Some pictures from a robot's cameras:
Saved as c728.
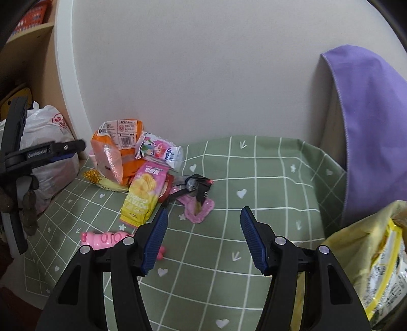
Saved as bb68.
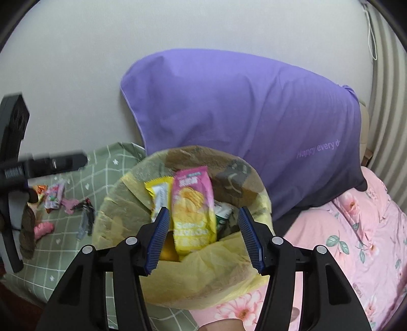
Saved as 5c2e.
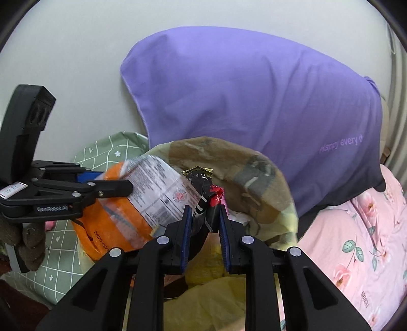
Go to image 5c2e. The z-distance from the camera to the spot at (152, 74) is 248mm.
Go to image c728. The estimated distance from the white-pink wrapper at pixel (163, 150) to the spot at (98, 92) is 254mm.
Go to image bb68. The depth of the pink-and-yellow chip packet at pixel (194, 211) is 195mm.
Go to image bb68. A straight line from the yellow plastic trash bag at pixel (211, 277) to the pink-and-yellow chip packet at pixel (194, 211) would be 101mm long.
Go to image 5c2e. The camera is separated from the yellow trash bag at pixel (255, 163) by 153mm.
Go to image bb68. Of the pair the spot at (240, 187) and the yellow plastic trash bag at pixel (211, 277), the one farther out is the spot at (240, 187).
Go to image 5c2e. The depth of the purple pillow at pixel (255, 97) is 237mm.
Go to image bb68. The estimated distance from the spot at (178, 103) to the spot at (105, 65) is 240mm.
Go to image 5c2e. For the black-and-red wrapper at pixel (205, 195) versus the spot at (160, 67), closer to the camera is the black-and-red wrapper at pixel (205, 195).
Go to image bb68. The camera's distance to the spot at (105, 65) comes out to 275mm.
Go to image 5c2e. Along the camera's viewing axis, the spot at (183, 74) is 228mm out.
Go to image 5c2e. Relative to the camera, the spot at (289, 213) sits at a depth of 103mm.
